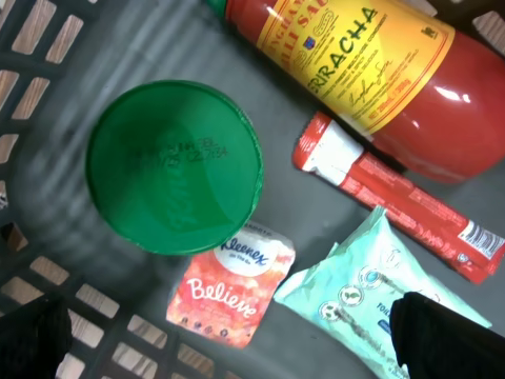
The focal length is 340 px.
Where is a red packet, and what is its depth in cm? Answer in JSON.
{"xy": [233, 277], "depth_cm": 19.9}
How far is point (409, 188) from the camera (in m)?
0.203
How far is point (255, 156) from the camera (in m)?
0.125
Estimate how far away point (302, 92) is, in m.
0.200
